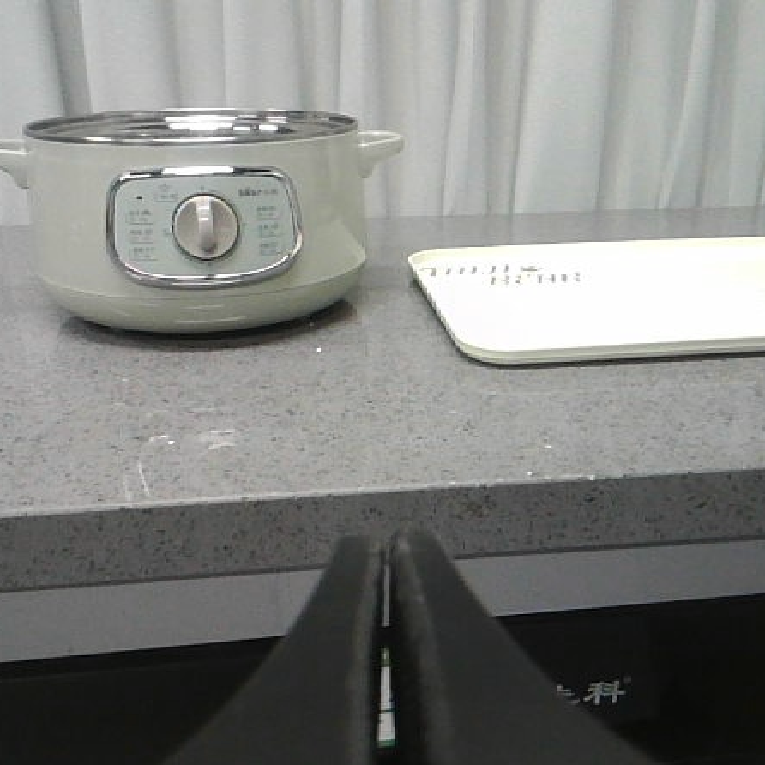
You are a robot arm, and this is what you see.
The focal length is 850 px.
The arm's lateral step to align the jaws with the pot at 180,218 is 11.5 centimeters to the left.
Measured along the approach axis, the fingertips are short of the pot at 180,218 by 42.0 centimeters.
